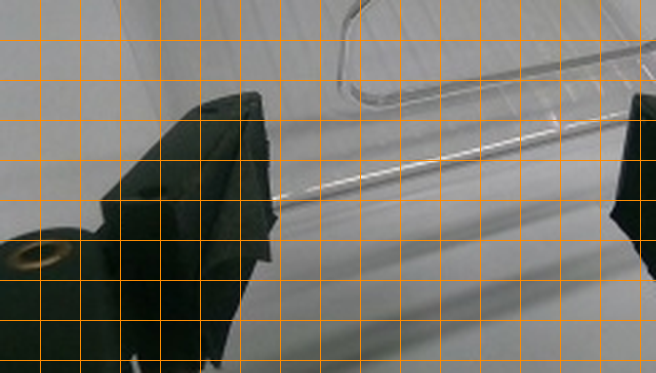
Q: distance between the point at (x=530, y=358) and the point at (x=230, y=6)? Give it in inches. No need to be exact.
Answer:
Roughly 4 inches.
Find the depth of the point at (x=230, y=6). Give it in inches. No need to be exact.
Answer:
Roughly 4 inches.
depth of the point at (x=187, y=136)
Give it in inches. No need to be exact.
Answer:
Roughly 4 inches.
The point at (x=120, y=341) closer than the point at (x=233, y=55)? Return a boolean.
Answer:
True
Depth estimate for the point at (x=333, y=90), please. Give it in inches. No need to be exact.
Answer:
Roughly 5 inches.
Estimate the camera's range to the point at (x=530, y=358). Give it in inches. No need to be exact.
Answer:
Roughly 5 inches.
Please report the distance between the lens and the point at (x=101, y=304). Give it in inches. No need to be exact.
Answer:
Roughly 3 inches.
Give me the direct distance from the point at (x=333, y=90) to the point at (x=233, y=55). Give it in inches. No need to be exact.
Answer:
Roughly 1 inch.
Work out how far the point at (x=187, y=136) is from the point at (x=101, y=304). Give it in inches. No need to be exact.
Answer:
Roughly 1 inch.
